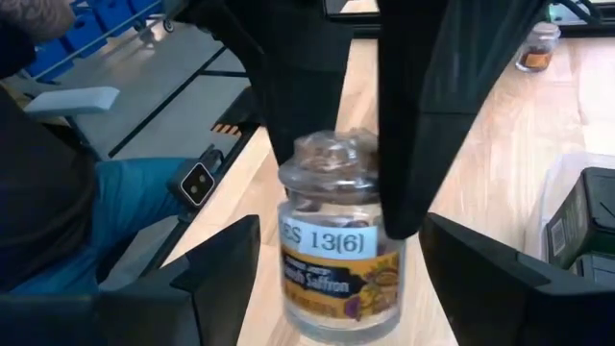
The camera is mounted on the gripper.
In the plane at right angles to the fingers, the tool must move to align with the lid at pixel (331,153) by 0.4 cm to the left and 3.2 cm up.
